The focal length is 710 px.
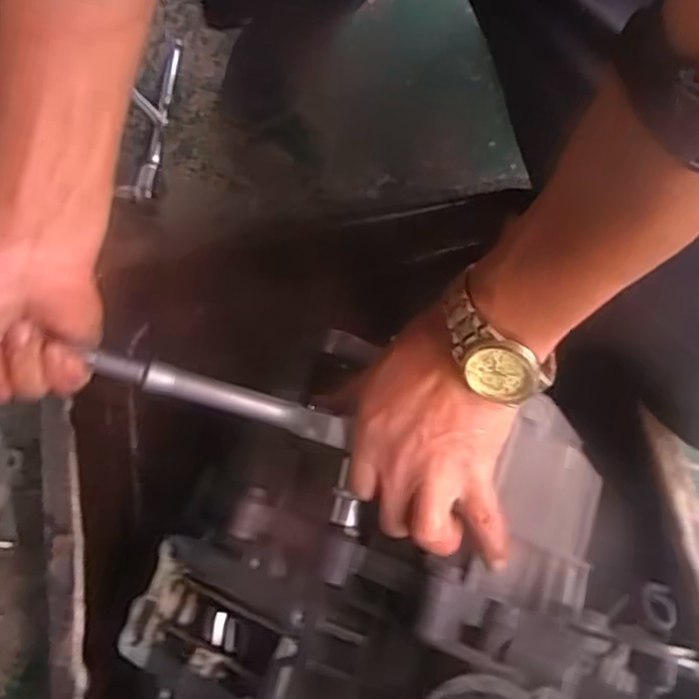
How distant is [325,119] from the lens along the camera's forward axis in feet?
2.172

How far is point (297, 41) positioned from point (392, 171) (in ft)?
0.485

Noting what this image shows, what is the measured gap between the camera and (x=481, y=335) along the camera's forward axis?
350mm

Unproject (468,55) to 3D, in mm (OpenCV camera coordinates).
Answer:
(125, -308, 712)

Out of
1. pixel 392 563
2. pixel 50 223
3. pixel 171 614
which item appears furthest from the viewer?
pixel 171 614

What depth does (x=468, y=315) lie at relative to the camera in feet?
1.162

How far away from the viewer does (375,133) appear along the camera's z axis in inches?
26.47

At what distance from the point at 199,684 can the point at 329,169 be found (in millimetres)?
435

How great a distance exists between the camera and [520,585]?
39.3cm

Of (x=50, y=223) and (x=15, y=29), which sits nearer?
(x=15, y=29)

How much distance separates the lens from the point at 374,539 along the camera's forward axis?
16.37 inches

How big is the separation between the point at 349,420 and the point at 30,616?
37.0 centimetres

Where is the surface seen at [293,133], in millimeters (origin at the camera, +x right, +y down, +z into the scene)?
(-55, -216, 695)

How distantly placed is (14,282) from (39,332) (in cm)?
3.9

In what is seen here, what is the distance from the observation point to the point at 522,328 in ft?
1.086

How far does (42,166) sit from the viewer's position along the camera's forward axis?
0.344 m

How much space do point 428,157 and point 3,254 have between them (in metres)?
0.434

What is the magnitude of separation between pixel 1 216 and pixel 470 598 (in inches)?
12.02

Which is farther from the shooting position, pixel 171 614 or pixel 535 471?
pixel 171 614

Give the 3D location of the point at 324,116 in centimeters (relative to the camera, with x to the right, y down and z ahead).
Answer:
(-2.3, -22.3, 66.2)

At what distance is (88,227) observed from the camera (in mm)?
369

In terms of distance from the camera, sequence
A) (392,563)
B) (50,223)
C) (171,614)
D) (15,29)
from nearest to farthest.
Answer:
(15,29) → (50,223) → (392,563) → (171,614)

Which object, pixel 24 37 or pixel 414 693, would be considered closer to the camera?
pixel 24 37
